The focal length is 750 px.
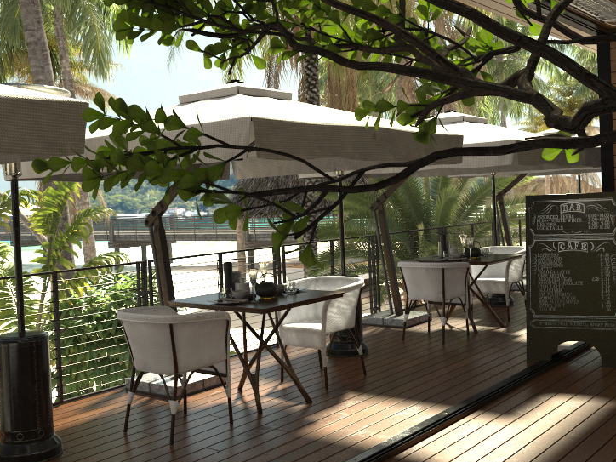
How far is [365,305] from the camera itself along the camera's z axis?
23.9 meters

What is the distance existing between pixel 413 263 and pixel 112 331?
5.69 metres

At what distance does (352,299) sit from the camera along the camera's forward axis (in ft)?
19.5

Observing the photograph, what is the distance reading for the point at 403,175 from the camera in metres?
0.73

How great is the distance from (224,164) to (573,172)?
11.9 meters

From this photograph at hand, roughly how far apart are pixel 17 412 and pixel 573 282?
4451mm

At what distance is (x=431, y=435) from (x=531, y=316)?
225cm

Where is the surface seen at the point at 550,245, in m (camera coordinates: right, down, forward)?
(2.06, 0.12, 6.51)

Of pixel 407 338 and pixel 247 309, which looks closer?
pixel 247 309

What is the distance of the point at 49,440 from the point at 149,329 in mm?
847

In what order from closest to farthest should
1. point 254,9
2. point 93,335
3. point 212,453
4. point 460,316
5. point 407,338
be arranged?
point 254,9, point 212,453, point 407,338, point 460,316, point 93,335

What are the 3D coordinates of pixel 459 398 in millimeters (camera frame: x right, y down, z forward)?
(1061, 1173, 5366)

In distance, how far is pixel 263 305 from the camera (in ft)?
16.5

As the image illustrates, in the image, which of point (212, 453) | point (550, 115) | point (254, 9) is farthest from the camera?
point (212, 453)

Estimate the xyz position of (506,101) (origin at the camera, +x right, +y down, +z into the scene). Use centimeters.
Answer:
(1252, -817, 4807)

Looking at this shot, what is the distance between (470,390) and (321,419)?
127 cm

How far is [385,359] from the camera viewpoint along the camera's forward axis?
672 centimetres

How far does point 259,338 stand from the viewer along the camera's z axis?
17.9 feet

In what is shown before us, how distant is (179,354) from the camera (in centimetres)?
458

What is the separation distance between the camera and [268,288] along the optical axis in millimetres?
5332

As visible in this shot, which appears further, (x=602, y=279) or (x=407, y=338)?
(x=407, y=338)

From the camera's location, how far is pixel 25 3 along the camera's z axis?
12147mm

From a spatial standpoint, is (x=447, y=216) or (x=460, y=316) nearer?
(x=460, y=316)
